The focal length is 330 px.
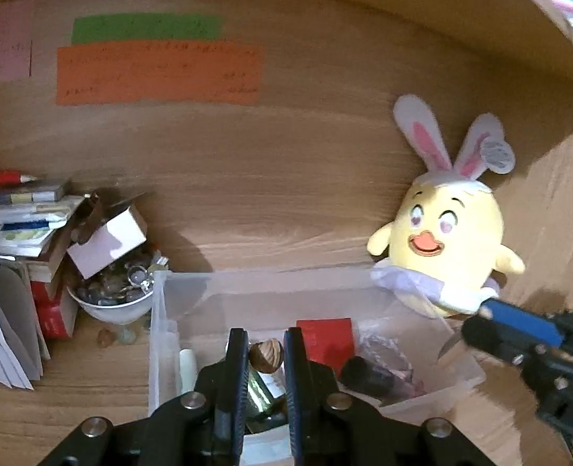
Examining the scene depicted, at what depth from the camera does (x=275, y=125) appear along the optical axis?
0.341 m

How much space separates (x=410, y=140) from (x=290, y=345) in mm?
359

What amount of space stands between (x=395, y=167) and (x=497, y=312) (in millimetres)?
289

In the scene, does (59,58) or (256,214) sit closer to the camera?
(59,58)

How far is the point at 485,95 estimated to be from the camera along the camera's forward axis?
1.243ft

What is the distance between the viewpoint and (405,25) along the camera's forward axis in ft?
1.048

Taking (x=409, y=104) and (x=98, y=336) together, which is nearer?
(x=98, y=336)

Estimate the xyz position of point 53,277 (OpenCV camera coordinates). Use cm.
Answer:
(-21.0, 3.7, 23.6)

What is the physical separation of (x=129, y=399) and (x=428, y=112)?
1.462 ft

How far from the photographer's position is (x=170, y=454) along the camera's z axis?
0.054 metres

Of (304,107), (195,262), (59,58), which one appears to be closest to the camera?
(59,58)

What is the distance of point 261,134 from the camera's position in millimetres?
341

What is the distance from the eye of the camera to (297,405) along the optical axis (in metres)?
0.077

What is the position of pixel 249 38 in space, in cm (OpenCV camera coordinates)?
(-3.4, -19.6, 28.4)

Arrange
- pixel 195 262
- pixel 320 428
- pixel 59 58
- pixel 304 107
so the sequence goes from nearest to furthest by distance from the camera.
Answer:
pixel 320 428, pixel 59 58, pixel 304 107, pixel 195 262

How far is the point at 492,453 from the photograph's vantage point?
0.712 ft

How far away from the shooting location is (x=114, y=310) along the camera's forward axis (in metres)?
0.257

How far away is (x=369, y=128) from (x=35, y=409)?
1.533 ft

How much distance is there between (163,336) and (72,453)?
19.1cm

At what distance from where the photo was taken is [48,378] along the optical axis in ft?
0.720

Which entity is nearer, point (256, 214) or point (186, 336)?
point (186, 336)

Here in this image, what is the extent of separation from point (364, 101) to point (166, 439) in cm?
38.2

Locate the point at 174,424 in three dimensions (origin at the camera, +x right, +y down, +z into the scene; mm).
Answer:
(-26, 45, 64)
